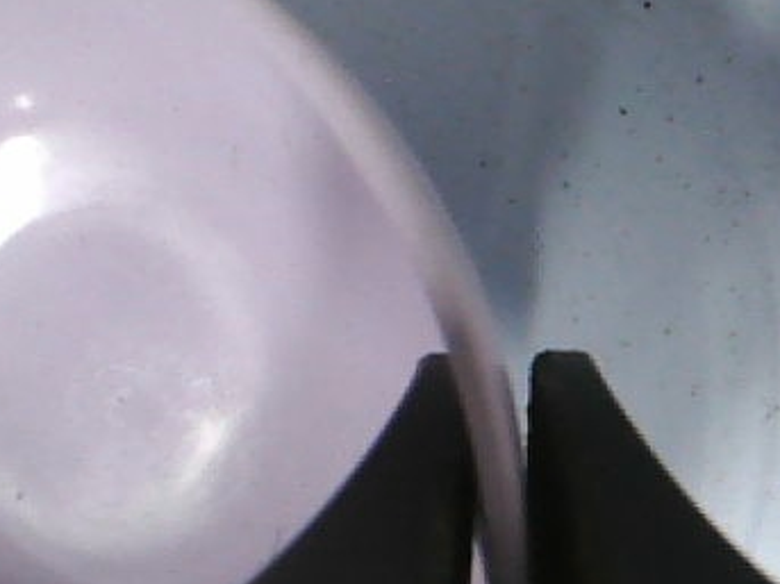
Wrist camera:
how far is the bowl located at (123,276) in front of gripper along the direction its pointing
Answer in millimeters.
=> 34 millimeters
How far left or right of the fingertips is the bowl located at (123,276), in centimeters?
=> left: 5.2 centimeters
